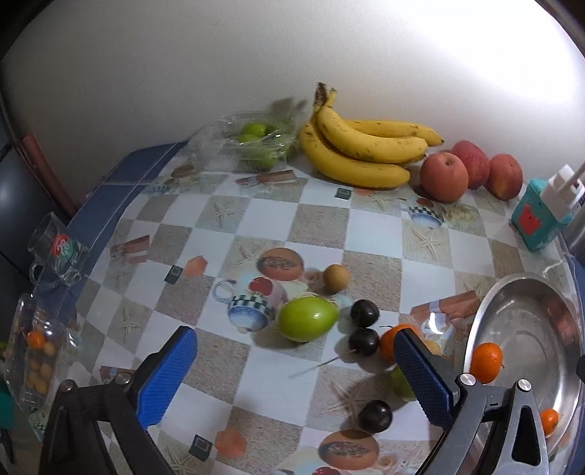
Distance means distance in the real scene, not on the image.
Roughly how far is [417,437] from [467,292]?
16.2 centimetres

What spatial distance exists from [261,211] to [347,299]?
0.159 metres

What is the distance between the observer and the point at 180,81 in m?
0.392

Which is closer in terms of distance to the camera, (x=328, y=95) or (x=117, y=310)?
(x=117, y=310)

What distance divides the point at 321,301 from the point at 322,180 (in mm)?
199

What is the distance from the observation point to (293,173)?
0.355 m

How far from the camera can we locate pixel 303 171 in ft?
1.175

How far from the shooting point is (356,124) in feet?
1.030

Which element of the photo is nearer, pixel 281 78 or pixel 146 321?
pixel 146 321

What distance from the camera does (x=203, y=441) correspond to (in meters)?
0.144

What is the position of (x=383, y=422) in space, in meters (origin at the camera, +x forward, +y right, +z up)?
(0.131, 0.071, -0.142)

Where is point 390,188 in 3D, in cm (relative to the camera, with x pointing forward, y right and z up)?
(31.6, 14.1, 7.3)

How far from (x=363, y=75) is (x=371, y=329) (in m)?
0.383

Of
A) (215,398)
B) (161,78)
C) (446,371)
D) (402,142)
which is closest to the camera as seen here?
(446,371)

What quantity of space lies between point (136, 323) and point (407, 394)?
293mm

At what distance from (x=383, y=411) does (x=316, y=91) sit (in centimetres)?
39.3

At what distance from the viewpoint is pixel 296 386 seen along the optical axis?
0.578 ft

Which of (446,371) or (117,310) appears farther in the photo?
(117,310)

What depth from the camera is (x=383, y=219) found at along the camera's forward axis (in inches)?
10.82

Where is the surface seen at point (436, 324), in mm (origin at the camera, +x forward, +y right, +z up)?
(191, 143, -83)

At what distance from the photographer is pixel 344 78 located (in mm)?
332

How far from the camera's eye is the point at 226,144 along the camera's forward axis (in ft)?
1.118

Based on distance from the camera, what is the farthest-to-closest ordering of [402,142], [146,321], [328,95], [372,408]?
[328,95] > [402,142] > [146,321] > [372,408]
